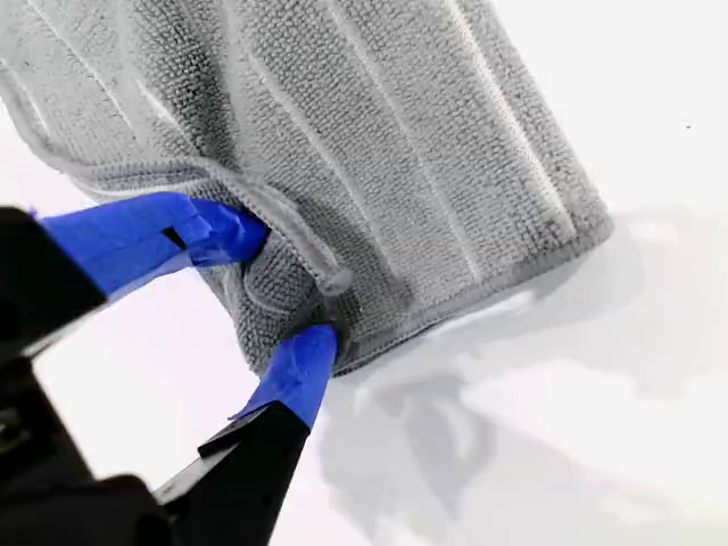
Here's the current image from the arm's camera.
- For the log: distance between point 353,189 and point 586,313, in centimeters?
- Straight line: 7.6 centimetres.
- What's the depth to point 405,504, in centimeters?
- The depth is 18.3 centimetres.
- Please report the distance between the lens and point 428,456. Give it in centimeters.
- Close to 17.6 centimetres.
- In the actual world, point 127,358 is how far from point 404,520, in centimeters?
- About 12.3 centimetres.
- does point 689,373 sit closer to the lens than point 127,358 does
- Yes.
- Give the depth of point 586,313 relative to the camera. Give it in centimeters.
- 14.9 centimetres, roughly.
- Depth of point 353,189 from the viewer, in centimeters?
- The depth is 14.0 centimetres.
